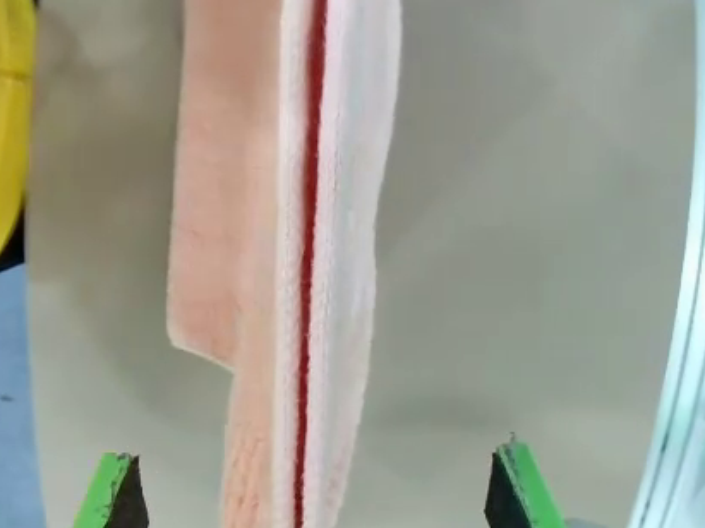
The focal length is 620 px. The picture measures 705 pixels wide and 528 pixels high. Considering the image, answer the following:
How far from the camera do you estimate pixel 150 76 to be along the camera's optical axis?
508 mm

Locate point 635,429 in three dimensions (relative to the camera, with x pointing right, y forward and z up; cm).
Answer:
(26.0, 51.6, -14.8)

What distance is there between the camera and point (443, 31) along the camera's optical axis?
1.585 feet

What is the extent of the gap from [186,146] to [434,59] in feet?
0.698

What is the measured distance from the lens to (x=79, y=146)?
522mm

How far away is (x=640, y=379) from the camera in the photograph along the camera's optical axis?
50.9 cm

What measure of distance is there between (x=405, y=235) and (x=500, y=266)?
82 mm

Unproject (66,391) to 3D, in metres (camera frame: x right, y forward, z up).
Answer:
(-0.279, 0.555, -0.124)

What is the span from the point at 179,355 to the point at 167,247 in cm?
9.8

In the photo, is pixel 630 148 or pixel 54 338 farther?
pixel 54 338

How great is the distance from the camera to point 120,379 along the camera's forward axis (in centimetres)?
54.8

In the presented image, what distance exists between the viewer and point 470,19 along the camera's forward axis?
0.480 m

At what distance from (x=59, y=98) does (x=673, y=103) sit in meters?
0.545

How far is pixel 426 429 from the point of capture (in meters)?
0.530

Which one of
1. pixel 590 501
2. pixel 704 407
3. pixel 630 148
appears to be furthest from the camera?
pixel 704 407

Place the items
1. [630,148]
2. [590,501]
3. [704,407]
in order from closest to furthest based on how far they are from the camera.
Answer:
[630,148]
[590,501]
[704,407]

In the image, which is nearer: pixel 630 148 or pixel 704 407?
pixel 630 148

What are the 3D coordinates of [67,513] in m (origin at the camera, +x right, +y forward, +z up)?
(-0.301, 0.576, -0.264)

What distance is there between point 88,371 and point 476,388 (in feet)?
1.177

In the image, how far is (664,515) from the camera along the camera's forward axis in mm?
671

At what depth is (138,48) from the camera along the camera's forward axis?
50.6 cm

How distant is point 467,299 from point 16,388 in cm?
147.8
